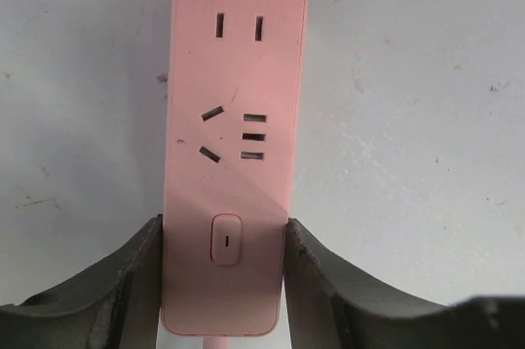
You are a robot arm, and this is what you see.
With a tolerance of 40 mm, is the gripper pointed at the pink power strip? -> No.
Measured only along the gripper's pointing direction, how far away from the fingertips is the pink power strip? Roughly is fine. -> About 42 mm.
